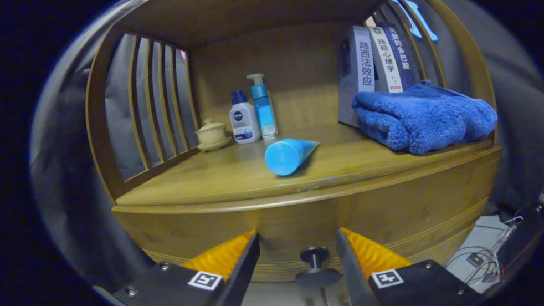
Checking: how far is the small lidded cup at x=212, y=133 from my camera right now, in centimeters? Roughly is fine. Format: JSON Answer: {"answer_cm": 42}
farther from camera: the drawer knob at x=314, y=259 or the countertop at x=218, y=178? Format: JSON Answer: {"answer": "countertop"}
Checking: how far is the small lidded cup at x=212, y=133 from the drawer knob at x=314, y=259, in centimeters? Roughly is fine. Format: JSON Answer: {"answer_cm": 37}
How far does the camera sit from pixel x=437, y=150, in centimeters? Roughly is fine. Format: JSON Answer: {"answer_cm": 12}
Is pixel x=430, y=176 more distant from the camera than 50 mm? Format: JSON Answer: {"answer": true}
